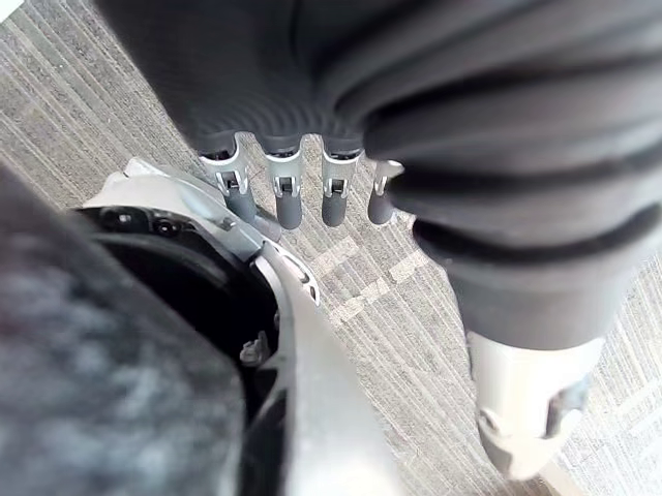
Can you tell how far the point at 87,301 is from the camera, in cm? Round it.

Approximately 4 cm.

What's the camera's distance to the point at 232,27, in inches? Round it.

Around 2 in.

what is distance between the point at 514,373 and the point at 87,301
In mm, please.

Approximately 79 mm.

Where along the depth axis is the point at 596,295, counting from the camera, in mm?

55 mm or so.

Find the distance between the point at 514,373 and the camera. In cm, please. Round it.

7 cm or so.

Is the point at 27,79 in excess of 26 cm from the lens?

Yes

